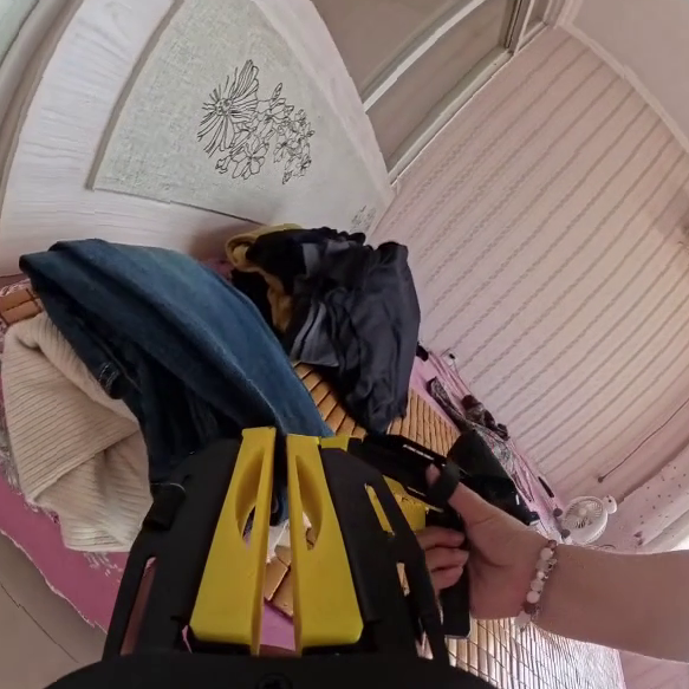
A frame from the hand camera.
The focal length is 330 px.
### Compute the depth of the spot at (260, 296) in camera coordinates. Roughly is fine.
It's about 26 inches away.

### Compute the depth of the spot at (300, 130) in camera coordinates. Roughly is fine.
It's about 29 inches away.

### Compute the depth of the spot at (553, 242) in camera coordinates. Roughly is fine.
It's about 77 inches away.

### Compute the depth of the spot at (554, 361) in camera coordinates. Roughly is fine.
It's about 84 inches away.

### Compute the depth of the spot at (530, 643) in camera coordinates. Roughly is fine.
It's about 18 inches away.

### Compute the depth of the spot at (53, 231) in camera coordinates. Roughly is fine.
It's about 13 inches away.

